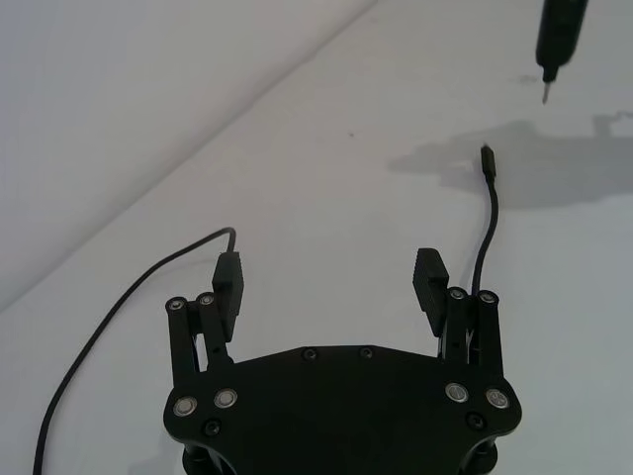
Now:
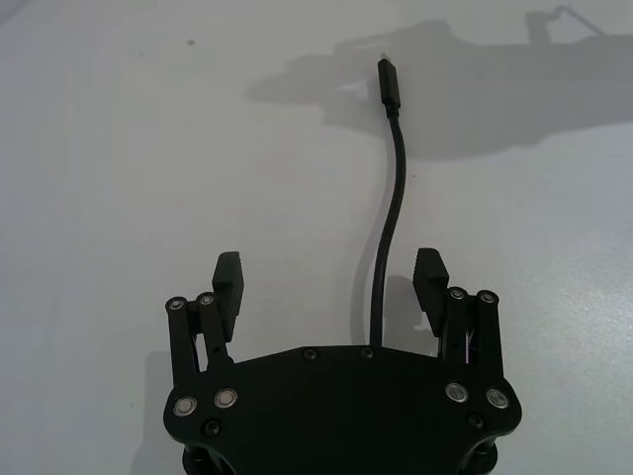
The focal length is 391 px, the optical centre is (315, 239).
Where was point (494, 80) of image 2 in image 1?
[571, 157]
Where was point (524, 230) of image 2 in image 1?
[591, 259]
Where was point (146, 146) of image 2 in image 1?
[318, 200]
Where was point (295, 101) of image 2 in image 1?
[418, 172]
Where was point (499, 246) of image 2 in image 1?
[570, 270]
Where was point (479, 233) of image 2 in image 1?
[554, 260]
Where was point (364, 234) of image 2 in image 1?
[467, 258]
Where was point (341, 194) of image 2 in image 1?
[451, 232]
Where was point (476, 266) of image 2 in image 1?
[551, 281]
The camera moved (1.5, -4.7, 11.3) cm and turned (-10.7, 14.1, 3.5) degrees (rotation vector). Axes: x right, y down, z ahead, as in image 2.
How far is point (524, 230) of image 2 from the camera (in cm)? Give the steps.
In image 1: (591, 259)
Lens distortion: small
Corrected for the turn = (591, 259) rotated by (10.7, -14.1, -3.5) degrees = (467, 175)
Parallax in x = 467 − 524 = -57 px
Pixels from centre = 467 − 315 = 152 px
Depth = (focal length × move right − pixels from centre × move ahead) / parallax = (391 × 1.5 − 152 × 11.3) / (-57) = (586.5 − 1717.6) / (-57) = -1131.1 / (-57) = 19.8 cm
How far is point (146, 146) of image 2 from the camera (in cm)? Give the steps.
In image 1: (318, 200)
Lens distortion: small
Corrected for the turn = (318, 200) rotated by (10.7, -14.1, -3.5) degrees = (213, 124)
Parallax in x = 213 − 146 = 67 px
Pixels from centre = 213 − 315 = -102 px
Depth = (focal length × move right − pixels from centre × move ahead) / parallax = (391 × 1.5 − (-102) × 11.3) / 67 = (586.5 − (-1152.6)) / 67 = 1739.1 / 67 = 26.0 cm
